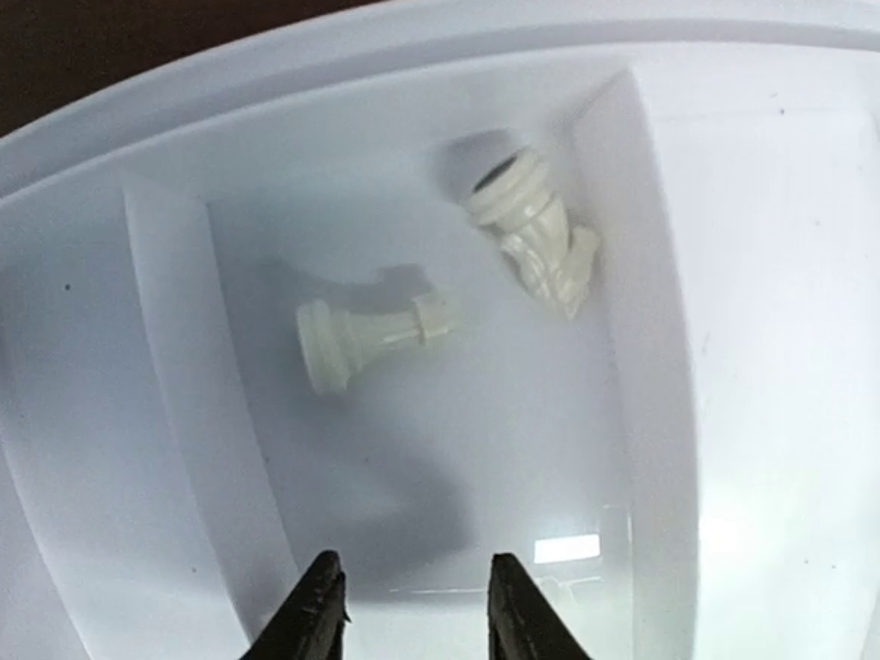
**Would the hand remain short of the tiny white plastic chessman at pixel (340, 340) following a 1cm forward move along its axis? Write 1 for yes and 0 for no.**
1

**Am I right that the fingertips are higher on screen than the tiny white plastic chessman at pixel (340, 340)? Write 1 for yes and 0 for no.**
0

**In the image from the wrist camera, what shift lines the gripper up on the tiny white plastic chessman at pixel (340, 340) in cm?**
left: 1.6, up: 4.0

